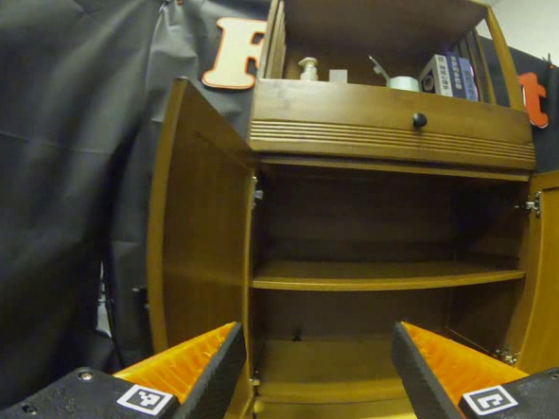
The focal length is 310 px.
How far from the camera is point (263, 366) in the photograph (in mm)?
643

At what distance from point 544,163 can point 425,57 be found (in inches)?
22.34

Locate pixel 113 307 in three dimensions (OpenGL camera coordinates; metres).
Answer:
(-0.437, -0.291, -0.662)

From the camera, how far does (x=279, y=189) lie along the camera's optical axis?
2.633 ft

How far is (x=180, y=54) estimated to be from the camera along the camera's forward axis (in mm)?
827

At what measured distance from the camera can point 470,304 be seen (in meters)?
0.64

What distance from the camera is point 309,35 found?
759mm

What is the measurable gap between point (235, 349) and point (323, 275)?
1.315 feet

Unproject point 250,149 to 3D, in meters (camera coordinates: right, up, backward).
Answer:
(-0.043, 0.096, -0.425)

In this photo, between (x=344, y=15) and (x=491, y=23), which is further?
(x=344, y=15)

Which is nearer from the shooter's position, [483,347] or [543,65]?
[483,347]

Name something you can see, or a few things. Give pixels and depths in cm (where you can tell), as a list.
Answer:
- bare shelf (378, 275)
- wooden shoe cabinet (383, 223): 77.4 cm

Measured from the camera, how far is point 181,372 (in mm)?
97

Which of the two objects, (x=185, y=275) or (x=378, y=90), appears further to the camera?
(x=378, y=90)

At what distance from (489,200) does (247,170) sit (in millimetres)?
552

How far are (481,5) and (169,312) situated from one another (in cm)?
93.3

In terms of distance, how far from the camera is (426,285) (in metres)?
0.43

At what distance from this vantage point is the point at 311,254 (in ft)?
2.63
